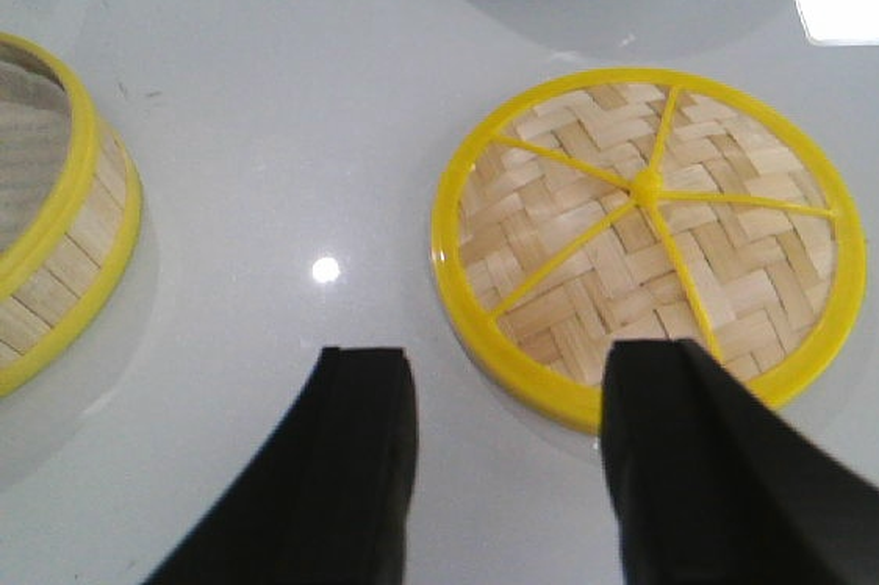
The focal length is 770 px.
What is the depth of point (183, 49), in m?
0.520
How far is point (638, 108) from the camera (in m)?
0.435
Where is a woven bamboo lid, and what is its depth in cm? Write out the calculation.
Pixel: (623, 202)
Opposite edges: (437, 272), (856, 214)
Size in the image = √((856 − 437)² + (272 − 214)²) = 423 px
Actual size ≈ 21.8 cm
Distance from the camera = focal length × actual size ÷ size in the image = 770 × 21.8 ÷ 423 = 39.7 cm
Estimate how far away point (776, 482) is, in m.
0.076
